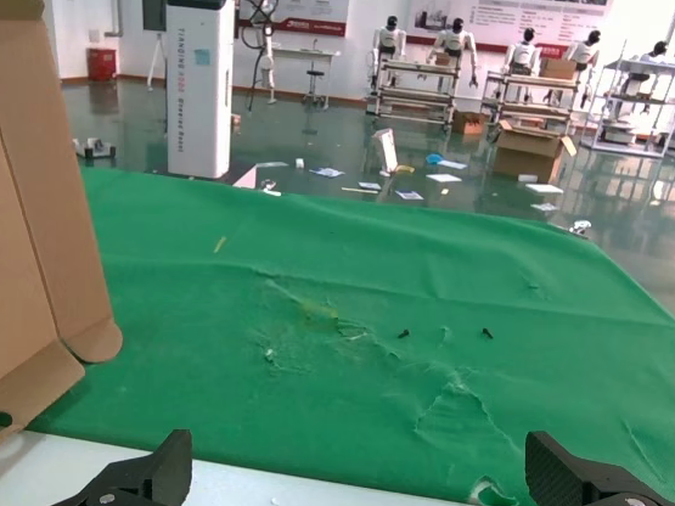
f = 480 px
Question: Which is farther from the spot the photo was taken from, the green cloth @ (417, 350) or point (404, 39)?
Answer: point (404, 39)

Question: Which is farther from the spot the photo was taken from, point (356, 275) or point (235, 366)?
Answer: point (356, 275)

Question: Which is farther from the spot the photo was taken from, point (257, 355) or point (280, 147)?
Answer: point (280, 147)

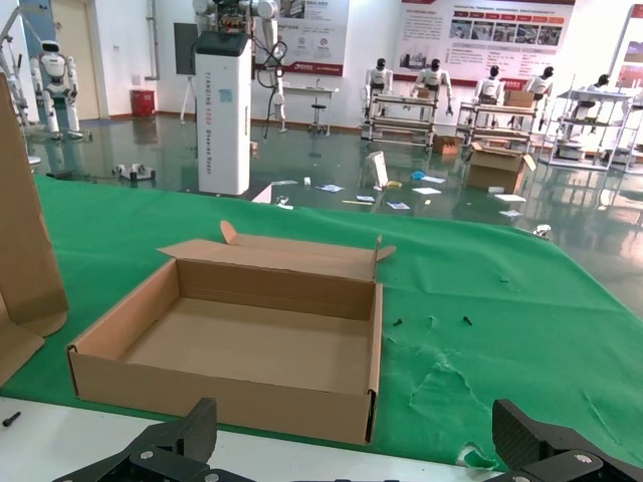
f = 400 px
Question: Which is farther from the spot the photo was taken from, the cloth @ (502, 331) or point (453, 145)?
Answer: point (453, 145)

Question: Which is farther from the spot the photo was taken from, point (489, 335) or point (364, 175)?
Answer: point (364, 175)

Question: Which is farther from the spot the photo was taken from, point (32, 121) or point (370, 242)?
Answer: point (32, 121)

